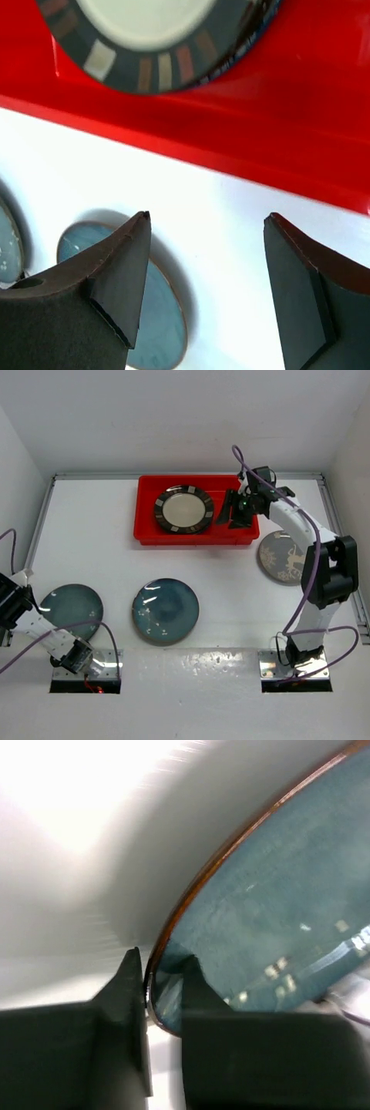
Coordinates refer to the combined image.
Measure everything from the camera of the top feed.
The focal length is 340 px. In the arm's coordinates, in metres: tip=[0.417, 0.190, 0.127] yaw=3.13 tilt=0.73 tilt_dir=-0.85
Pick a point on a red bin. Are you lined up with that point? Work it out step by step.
Red bin: pixel (344, 114)
Going straight down, the gripper lands at: (263, 174)
Offset right in the picture ≈ 0.031 m
Offset up in the picture ≈ 0.027 m
Picture right, in the arm's axes = (cos(yaw), sin(yaw)) = (cos(3.13), sin(3.13)) = (-1.000, 0.012)
Picture up, in the arm's axes = (-sin(yaw), cos(yaw)) = (-0.012, -1.000)
Move = offset right × picture right + offset up × picture up = 0.031 × (-1.000, 0.012) + 0.027 × (-0.012, -1.000) = (-0.031, -0.027) m
Goal = tip + move = (0.417, 0.190) + (-0.031, -0.027) = (0.386, 0.163) m
Length of the move = √((-0.031)² + (-0.027)²) = 0.041 m
Lined up (within 0.02 m)? 0.041 ≥ 0.02, so no
